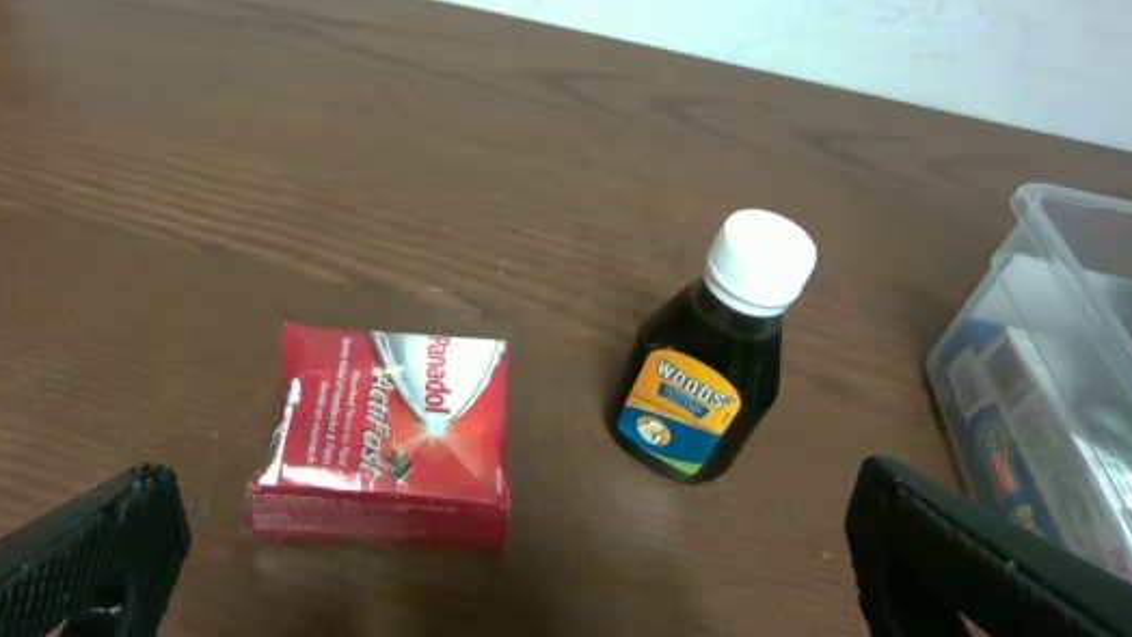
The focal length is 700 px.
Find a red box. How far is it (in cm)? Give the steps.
Pixel: (387, 452)
Opposite edges: (277, 430), (504, 441)
Size in pixels = √((504 - 277)² + (441 - 430)²) = 227 px
True size ≈ 7.6 cm
Depth = focal length · true size / size in pixels = 700 · 7.6 / 227 = 23.4 cm
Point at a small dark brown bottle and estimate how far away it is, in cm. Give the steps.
Pixel: (698, 391)
Opposite edges: (666, 306), (778, 385)
Size in pixels = √((778 - 666)² + (385 - 306)²) = 137 px
True size ≈ 4.6 cm
Depth = focal length · true size / size in pixels = 700 · 4.6 / 137 = 23.5 cm
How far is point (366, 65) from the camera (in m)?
0.492
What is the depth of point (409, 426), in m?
0.241
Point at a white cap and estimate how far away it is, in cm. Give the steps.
Pixel: (761, 260)
Opposite edges: (736, 309), (783, 216)
Size in pixels = √((783 - 736)² + (309 - 216)²) = 104 px
True size ≈ 3.4 cm
Depth = focal length · true size / size in pixels = 700 · 3.4 / 104 = 22.9 cm
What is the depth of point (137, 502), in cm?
8.3
